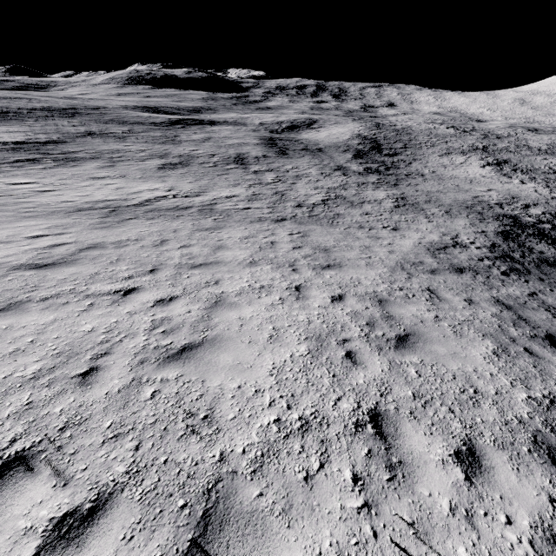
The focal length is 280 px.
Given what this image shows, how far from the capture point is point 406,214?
19578 millimetres

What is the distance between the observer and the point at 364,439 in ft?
11.0

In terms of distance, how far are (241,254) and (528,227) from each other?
23.0 meters

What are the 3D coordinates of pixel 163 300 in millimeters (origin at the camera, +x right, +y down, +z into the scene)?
(-2584, 501, 6289)

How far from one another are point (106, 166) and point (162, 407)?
91.4ft

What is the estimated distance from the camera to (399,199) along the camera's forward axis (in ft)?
75.8

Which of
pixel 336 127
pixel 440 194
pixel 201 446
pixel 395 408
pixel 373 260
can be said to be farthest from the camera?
pixel 336 127

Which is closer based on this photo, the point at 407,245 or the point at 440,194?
the point at 407,245

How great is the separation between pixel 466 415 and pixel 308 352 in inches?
94.3

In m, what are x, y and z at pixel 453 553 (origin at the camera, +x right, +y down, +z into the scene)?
(1.52, 2.39, 2.41)

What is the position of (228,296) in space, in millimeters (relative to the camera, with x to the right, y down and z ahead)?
(-1195, 447, 6648)

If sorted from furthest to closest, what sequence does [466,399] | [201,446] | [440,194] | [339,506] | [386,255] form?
1. [440,194]
2. [386,255]
3. [466,399]
4. [201,446]
5. [339,506]

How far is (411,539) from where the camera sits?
2.47 metres

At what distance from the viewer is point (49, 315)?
5.40m

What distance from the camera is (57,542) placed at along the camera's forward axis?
7.61 feet

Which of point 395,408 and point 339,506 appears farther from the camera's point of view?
point 395,408

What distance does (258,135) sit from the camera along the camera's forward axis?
47812mm

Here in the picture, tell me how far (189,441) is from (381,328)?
4.27 meters

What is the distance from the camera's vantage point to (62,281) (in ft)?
22.5

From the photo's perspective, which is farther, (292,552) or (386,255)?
(386,255)

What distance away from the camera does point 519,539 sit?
257cm

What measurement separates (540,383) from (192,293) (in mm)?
7042

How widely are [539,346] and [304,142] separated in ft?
155
